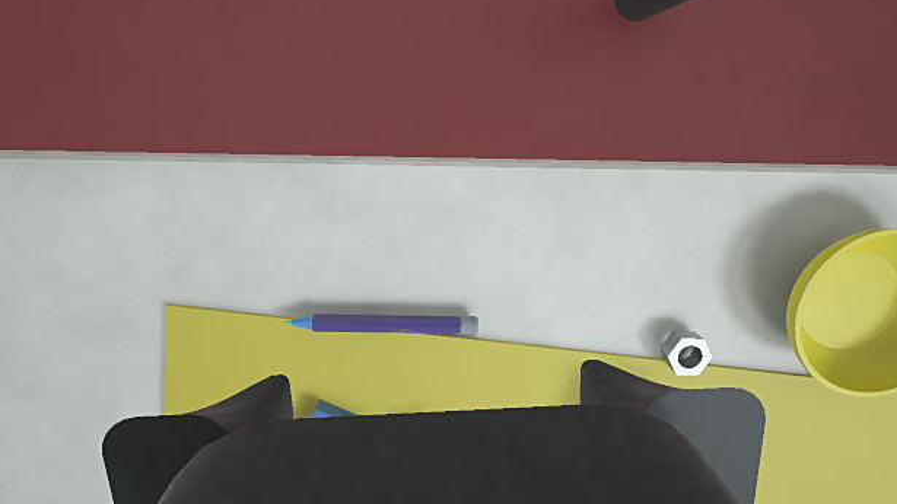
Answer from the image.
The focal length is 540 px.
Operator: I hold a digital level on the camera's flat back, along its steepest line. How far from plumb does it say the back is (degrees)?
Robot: 76
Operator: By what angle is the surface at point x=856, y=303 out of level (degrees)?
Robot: 0
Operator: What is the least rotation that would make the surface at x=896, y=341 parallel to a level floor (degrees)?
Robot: 42
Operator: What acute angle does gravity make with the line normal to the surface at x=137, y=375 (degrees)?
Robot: 0
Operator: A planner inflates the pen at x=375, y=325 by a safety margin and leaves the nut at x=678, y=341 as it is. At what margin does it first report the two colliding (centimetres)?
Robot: 9.4
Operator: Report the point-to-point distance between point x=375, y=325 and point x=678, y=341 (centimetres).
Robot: 14.8
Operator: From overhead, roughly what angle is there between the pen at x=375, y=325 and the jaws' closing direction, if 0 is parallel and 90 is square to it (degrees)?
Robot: 4
